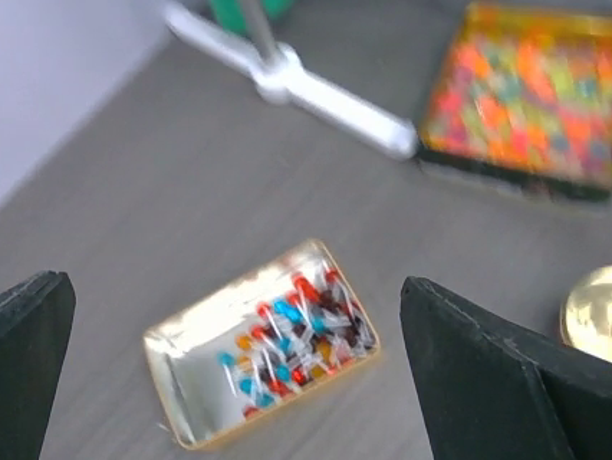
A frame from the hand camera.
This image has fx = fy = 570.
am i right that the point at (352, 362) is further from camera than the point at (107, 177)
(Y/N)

N.

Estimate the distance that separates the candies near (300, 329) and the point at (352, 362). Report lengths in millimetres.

66 millimeters

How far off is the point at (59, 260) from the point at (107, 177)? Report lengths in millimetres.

113 millimeters

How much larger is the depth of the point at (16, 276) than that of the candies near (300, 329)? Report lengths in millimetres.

The point at (16, 276) sits 96 millimeters further back.

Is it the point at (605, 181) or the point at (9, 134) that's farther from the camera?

The point at (9, 134), by depth.

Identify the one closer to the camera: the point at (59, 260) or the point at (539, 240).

The point at (539, 240), it seems.

